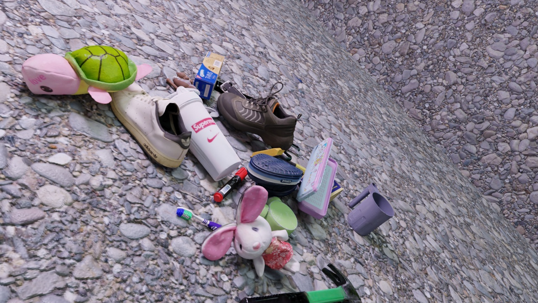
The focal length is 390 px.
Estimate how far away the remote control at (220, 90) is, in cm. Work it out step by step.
Opposite edges: (214, 89), (253, 97)
Real size across the view ~ 12.2 cm
Apparent size = sqrt((253 - 214)**2 + (97 - 89)**2) = 40 px
Distance = focal length * real size / apparent size = 390 * 12.2 / 40 = 119.0 cm
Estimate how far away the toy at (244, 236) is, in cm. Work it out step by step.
Opposite edges: (200, 247), (292, 246)
Real size across the view ~ 17.1 cm
Apparent size = sqrt((292 - 200)**2 + (247 - 246)**2) = 92 px
Distance = focal length * real size / apparent size = 390 * 17.1 / 92 = 72.5 cm
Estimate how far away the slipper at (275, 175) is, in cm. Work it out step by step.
Opposite edges: (248, 163), (298, 183)
Real size across the view ~ 12.9 cm
Apparent size = sqrt((298 - 248)**2 + (183 - 163)**2) = 54 px
Distance = focal length * real size / apparent size = 390 * 12.9 / 54 = 93.2 cm
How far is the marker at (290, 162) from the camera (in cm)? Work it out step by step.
Opposite edges: (275, 156), (304, 173)
Real size across the view ~ 9.6 cm
Apparent size = sqrt((304 - 275)**2 + (173 - 156)**2) = 34 px
Distance = focal length * real size / apparent size = 390 * 9.6 / 34 = 110.1 cm
